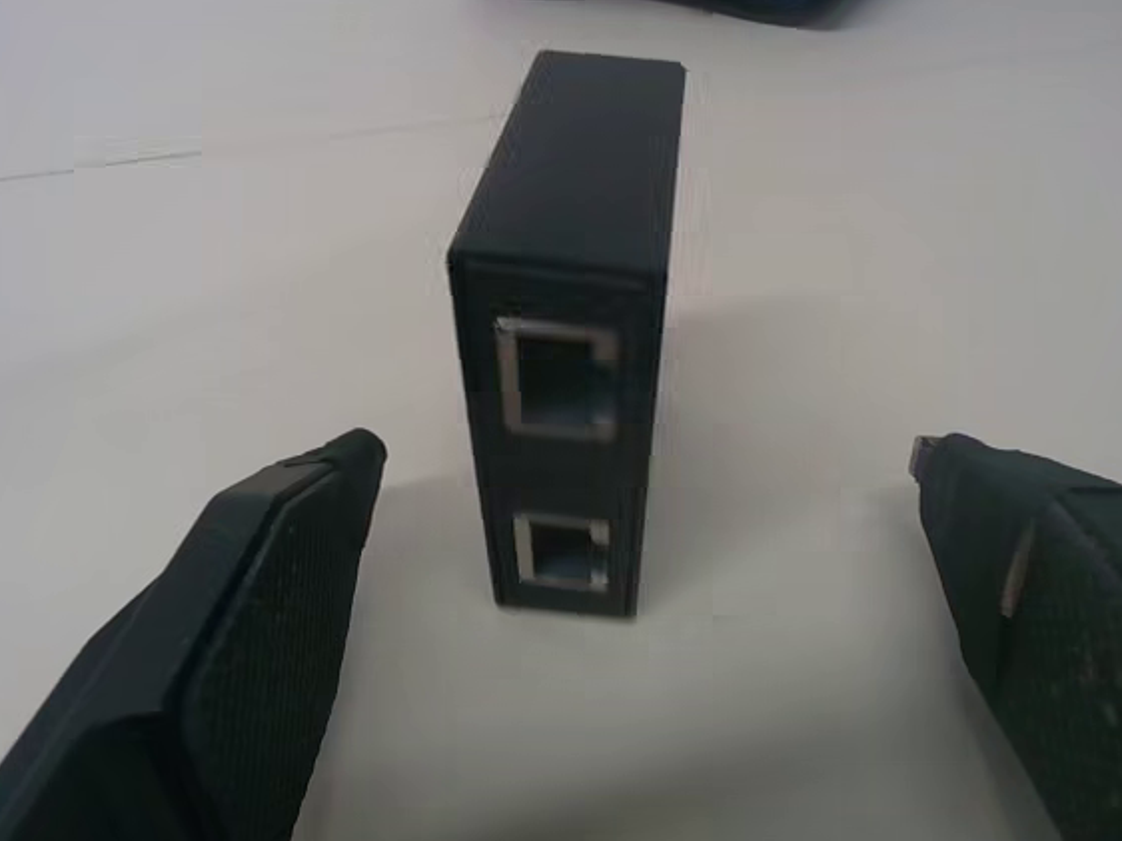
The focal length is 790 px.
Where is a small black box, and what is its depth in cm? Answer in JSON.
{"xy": [567, 312], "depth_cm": 7.1}
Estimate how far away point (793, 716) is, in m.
0.092
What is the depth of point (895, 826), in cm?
8.4
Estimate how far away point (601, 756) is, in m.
0.089
